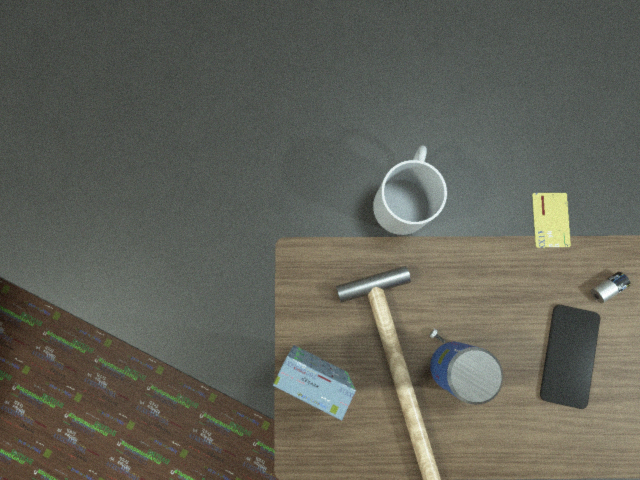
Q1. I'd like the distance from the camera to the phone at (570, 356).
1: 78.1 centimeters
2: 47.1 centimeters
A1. 1: 78.1 centimeters

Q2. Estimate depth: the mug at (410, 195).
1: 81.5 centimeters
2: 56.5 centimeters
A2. 1: 81.5 centimeters

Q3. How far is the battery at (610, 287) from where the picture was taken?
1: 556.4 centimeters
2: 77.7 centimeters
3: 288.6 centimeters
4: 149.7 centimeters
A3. 2: 77.7 centimeters

